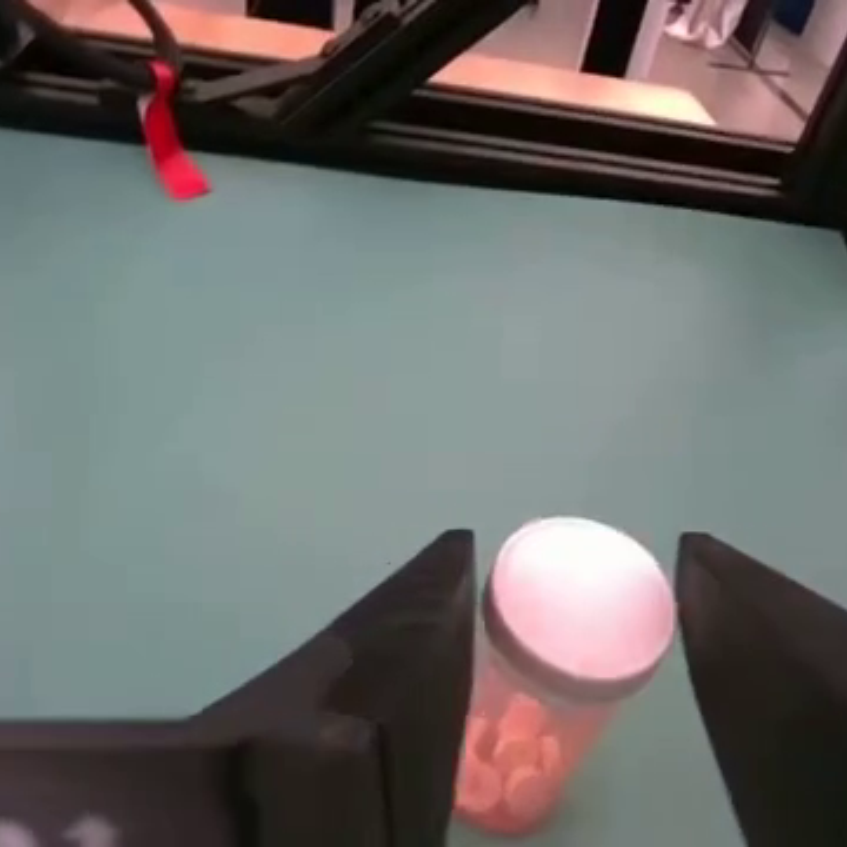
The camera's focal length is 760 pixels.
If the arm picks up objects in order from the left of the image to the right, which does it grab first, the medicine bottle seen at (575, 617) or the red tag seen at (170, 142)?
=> The red tag
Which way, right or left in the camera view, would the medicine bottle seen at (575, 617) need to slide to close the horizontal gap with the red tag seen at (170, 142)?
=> Left
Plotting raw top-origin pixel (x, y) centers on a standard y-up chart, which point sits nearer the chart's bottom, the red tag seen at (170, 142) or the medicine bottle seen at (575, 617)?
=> The red tag
